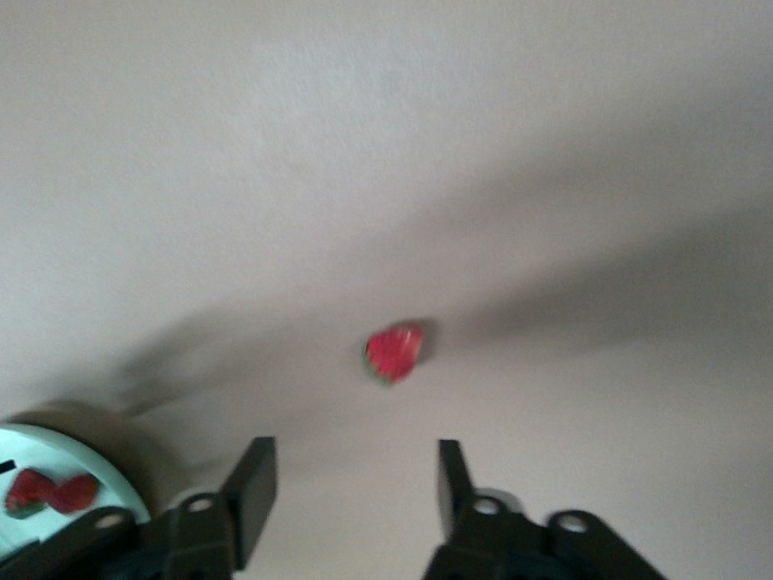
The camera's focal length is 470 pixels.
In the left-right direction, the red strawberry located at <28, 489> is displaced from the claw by 26.0 centimetres to the left.
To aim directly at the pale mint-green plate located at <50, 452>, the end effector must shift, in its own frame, down.
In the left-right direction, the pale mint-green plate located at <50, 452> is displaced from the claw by 24.5 centimetres to the left.
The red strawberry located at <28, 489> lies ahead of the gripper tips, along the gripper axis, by 17.7 centimetres.
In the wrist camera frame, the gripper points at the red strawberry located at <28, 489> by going down.
